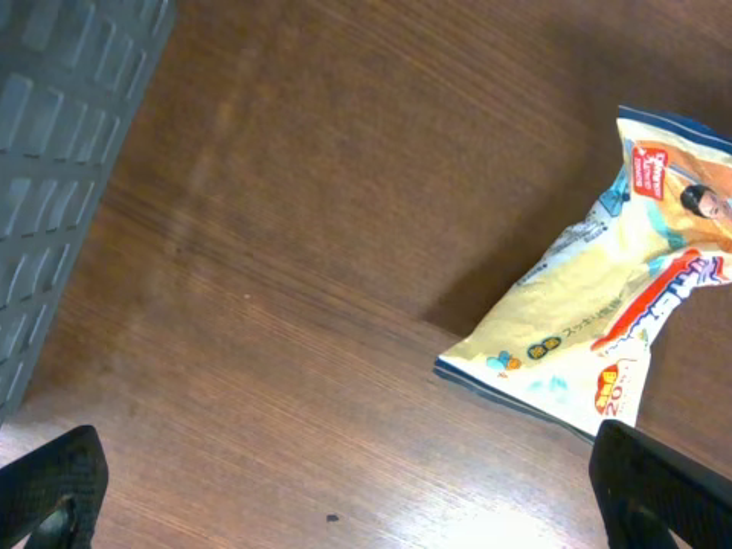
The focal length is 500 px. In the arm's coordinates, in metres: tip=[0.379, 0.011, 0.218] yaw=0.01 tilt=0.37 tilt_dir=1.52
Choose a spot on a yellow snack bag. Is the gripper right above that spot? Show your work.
Yellow snack bag: pixel (705, 212)
Where the gripper would land: (341, 297)
Gap right in the image ≈ 0.173 m
Gap up in the image ≈ 0.053 m
Image right, in the arm's axes = (cos(yaw), sin(yaw)) = (cos(0.01), sin(0.01)) = (1.000, 0.010)
Image up, in the arm's axes = (-sin(yaw), cos(yaw)) = (-0.010, 1.000)
Move = gap right × image right + gap up × image up = 0.173 × (1.000, 0.010) + 0.053 × (-0.010, 1.000) = (0.172, 0.055) m
New position = tip + move = (0.379, 0.011) + (0.172, 0.055) = (0.551, 0.066) m
Distance to move = √(0.172² + 0.055²) = 0.181 m
Lined up (within 0.02 m)? 0.181 ≥ 0.02, so no
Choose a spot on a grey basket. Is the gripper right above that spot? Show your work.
Grey basket: pixel (6, 81)
Where the gripper would land: (341, 297)
Gap right in the image ≈ -0.109 m
Gap up in the image ≈ 0.090 m
Image right, in the arm's axes = (cos(yaw), sin(yaw)) = (cos(0.01), sin(0.01)) = (1.000, 0.010)
Image up, in the arm's axes = (-sin(yaw), cos(yaw)) = (-0.010, 1.000)
Move = gap right × image right + gap up × image up = -0.109 × (1.000, 0.010) + 0.090 × (-0.010, 1.000) = (-0.110, 0.089) m
New position = tip + move = (0.379, 0.011) + (-0.110, 0.089) = (0.269, 0.100) m
Distance to move = √((-0.110)² + 0.089²) = 0.141 m
Lined up (within 0.02 m)? 0.141 ≥ 0.02, so no
